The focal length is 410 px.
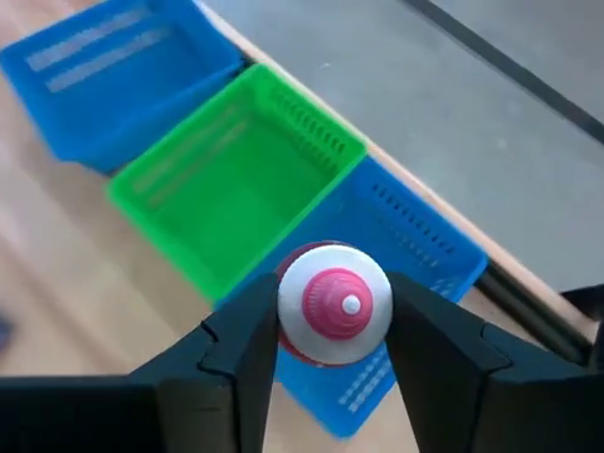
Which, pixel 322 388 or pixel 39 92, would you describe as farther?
pixel 39 92

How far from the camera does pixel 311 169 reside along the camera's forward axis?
13.59 inches

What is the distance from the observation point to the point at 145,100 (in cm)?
36.3

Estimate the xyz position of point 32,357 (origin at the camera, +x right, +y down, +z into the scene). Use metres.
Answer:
(-0.193, 0.094, 0.289)

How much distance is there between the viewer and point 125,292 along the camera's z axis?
308 mm

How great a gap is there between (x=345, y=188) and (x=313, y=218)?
0.112 feet

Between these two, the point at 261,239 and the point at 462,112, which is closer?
the point at 261,239

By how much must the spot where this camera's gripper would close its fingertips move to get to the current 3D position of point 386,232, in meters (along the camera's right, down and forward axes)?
(0.057, -0.014, 0.217)

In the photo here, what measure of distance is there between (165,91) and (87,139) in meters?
0.08

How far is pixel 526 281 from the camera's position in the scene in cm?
31.5

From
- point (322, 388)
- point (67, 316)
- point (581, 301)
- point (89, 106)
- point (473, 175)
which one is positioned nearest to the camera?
point (322, 388)

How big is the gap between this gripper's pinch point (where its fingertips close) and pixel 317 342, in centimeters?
2.0

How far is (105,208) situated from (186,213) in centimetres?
6.6

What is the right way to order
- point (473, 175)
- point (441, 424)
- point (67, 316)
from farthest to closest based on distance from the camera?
1. point (473, 175)
2. point (67, 316)
3. point (441, 424)

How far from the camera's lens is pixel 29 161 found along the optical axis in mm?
338

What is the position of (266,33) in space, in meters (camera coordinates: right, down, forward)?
(-0.126, -0.680, 1.436)

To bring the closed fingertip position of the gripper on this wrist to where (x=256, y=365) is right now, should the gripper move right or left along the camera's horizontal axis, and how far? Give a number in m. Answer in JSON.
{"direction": "left", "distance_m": 0.019}

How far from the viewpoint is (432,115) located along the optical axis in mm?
1372

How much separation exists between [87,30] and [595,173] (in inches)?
59.84

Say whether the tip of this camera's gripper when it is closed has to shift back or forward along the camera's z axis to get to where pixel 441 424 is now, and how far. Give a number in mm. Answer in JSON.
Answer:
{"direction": "back", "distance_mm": 36}

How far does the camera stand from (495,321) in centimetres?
31.7

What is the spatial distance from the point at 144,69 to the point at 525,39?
1.59 m

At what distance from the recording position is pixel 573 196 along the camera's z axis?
1303 mm

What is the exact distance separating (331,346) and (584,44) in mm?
1902

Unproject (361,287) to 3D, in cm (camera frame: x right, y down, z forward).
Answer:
(1.3, 1.4, 9.2)

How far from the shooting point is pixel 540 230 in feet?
4.13

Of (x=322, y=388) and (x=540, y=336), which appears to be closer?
(x=322, y=388)
